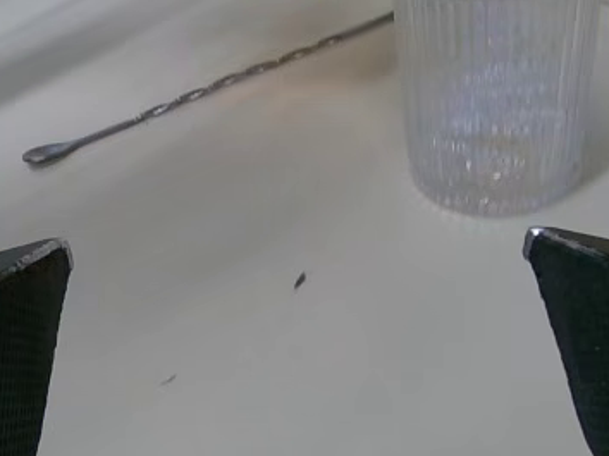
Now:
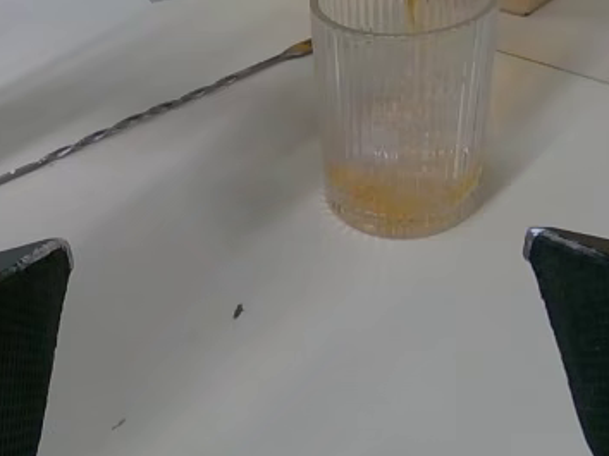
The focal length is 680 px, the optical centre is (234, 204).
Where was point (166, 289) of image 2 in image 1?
[235, 253]
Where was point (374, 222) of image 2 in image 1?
[457, 198]
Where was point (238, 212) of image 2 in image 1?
[318, 179]
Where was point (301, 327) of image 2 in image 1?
[364, 302]
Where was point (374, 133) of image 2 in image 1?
[456, 102]
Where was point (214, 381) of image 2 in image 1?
[267, 348]
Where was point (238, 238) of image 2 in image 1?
[314, 205]
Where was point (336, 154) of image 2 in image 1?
[419, 123]
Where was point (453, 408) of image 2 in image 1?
[512, 404]
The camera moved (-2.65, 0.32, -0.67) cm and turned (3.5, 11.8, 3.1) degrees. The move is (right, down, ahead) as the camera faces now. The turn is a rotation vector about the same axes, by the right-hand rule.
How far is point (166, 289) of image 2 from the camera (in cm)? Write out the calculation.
Same point in image 1: (235, 253)
Lens distortion: small
With the camera's turn undone = (235, 253) rotated by (-3.5, -11.8, -3.1) degrees = (96, 300)
Parallax in x = 96 - 166 = -70 px
Pixels from centre = 96 - 234 = -138 px
Depth = (focal length * move right - pixels from centre * move ahead) / parallax = (680 * (-2.65) - (-138) * (-0.67)) / (-70) = (-1802 - 92.46) / (-70) = -1894.46 / (-70) = 27.1 cm
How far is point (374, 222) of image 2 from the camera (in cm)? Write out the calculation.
Same point in image 1: (457, 198)
Lens distortion: small
With the camera's turn undone = (457, 198) rotated by (-3.5, -11.8, -3.1) degrees = (310, 231)
Parallax in x = 310 - 374 = -64 px
Pixels from centre = 310 - 234 = 76 px
Depth = (focal length * move right - pixels from centre * move ahead) / parallax = (680 * (-2.65) - 76 * (-0.67)) / (-64) = (-1802 - (-50.92)) / (-64) = -1751.08 / (-64) = 27.4 cm
